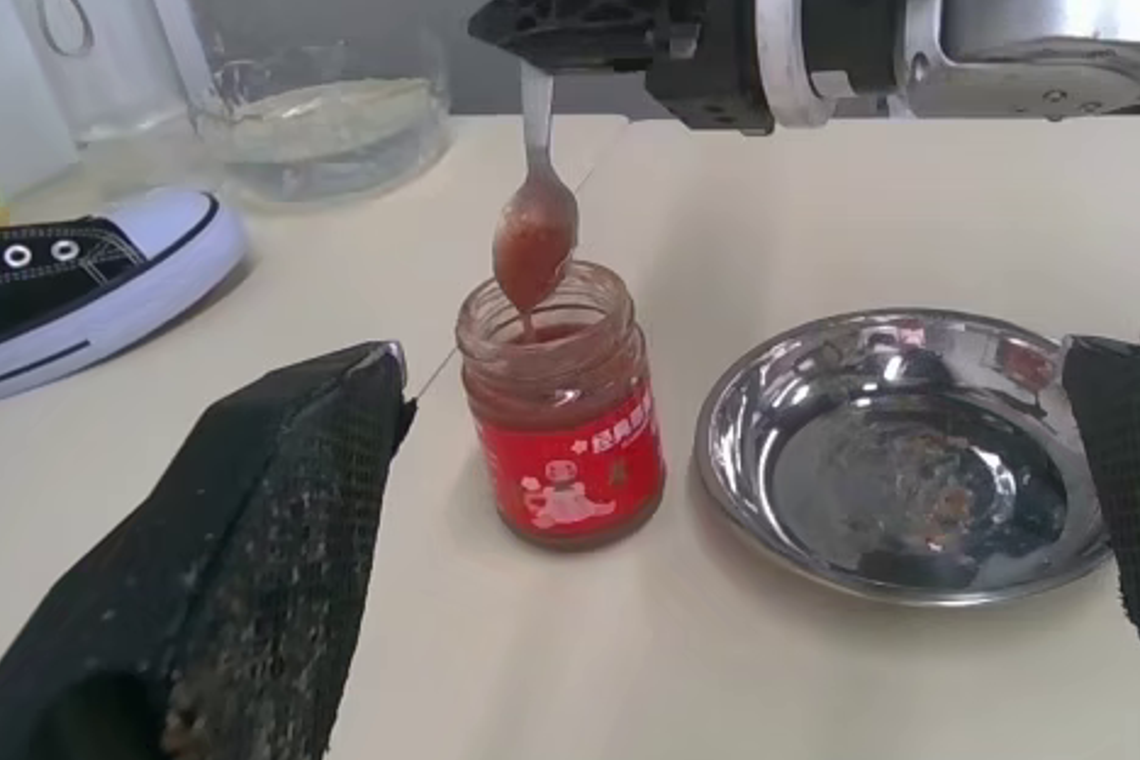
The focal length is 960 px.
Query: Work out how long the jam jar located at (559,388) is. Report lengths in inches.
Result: 3.1 in
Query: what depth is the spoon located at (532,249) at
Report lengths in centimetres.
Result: 27.7 cm
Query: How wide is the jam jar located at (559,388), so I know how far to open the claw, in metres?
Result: 0.053 m
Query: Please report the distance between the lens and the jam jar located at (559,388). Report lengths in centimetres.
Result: 27.4 cm
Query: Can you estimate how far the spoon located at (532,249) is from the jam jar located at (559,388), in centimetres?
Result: 4.1 cm
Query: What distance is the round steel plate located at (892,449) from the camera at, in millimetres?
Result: 320 mm
